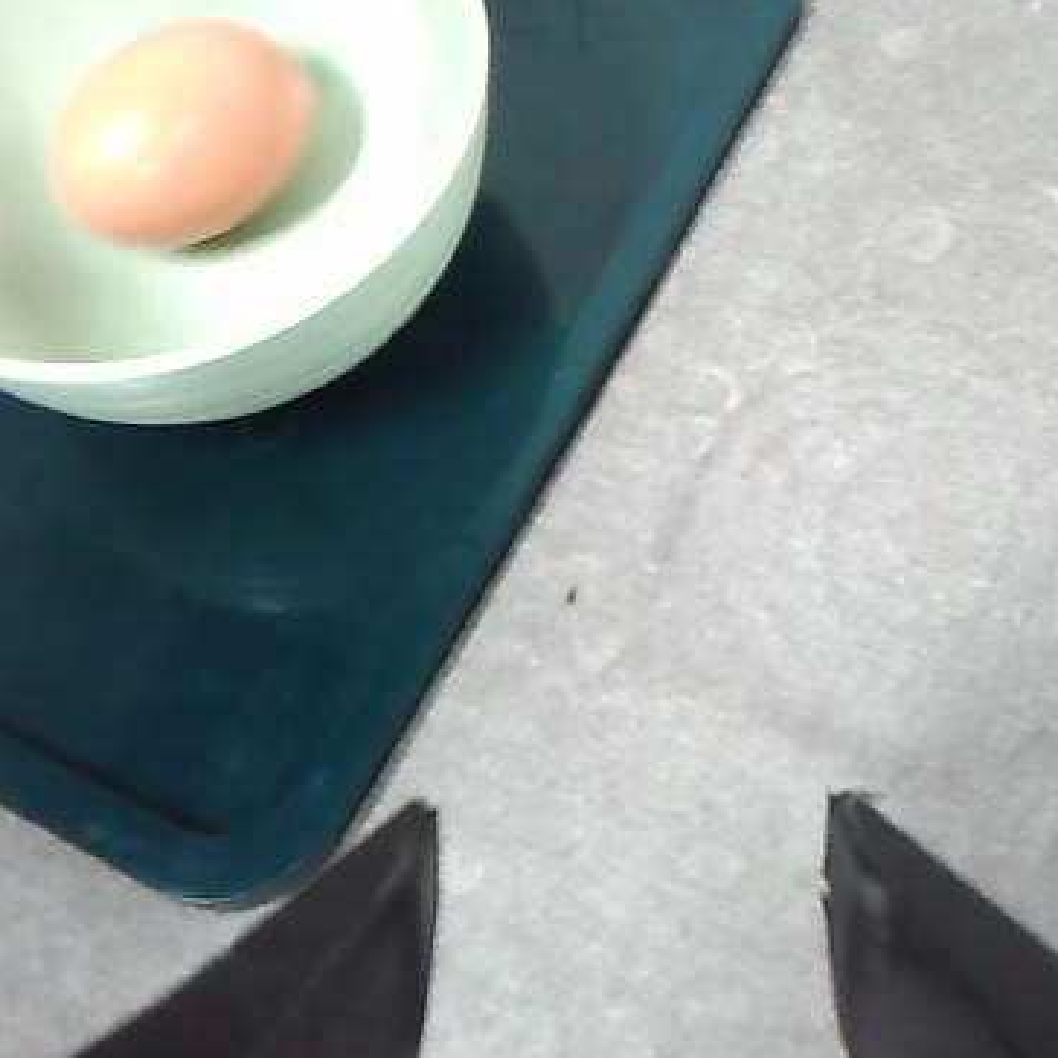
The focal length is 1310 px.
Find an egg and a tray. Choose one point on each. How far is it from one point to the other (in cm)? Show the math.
Egg: at (184, 129), depth: about 27.8 cm
Tray: at (167, 637), depth: about 27.4 cm
Gap across the image: about 10.7 cm
Depth gap = 27.8 - 27.4 = 0.4 cm
Distance = sqrt(gap across the image^2 + depth gap^2) = sqrt(10.7^2 + 0.4^2) = 10.7 cm
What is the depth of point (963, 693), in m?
0.26
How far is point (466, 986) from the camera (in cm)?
24.5
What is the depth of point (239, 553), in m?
0.28
